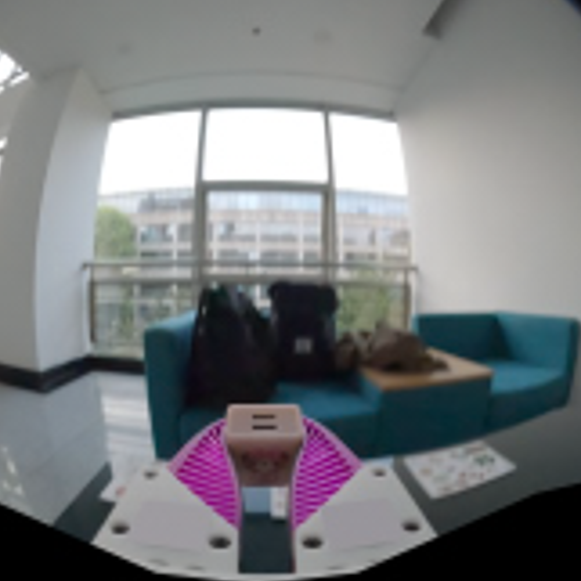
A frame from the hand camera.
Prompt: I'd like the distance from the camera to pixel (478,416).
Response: The camera sees pixel (478,416) at a depth of 1.02 m.

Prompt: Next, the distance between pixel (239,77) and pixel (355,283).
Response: The estimated distance from pixel (355,283) to pixel (239,77) is 2.28 m.

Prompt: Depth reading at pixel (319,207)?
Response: Seen from the camera, pixel (319,207) lies at a depth of 3.01 m.

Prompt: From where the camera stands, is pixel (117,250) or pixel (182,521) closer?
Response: Between pixel (182,521) and pixel (117,250), the nearer to the camera turns out to be pixel (182,521).

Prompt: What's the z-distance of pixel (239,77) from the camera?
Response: Relative to the camera, pixel (239,77) sits at a depth of 2.49 m.

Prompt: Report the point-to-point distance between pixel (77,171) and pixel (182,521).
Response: The 3D distance between pixel (77,171) and pixel (182,521) comes to 3.26 m.

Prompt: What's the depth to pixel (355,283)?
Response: The range from the camera to pixel (355,283) is 2.97 m.

